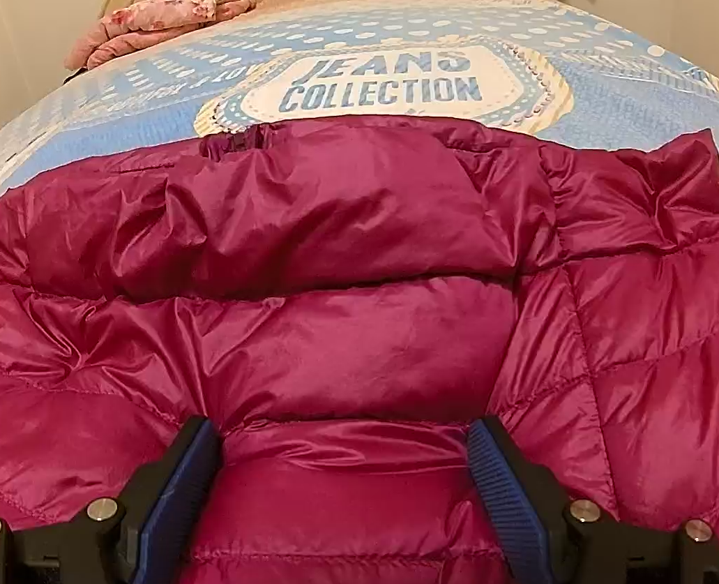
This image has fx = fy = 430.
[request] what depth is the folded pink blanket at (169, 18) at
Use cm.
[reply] The depth is 93.3 centimeters.
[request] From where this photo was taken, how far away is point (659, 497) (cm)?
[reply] Close to 7.4 centimeters.
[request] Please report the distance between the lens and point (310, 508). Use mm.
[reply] The depth is 88 millimeters.
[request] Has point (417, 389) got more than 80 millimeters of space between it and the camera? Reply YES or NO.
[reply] YES.
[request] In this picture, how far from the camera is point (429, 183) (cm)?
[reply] 12.9 centimeters.
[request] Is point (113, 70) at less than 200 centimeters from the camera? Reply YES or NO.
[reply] YES.
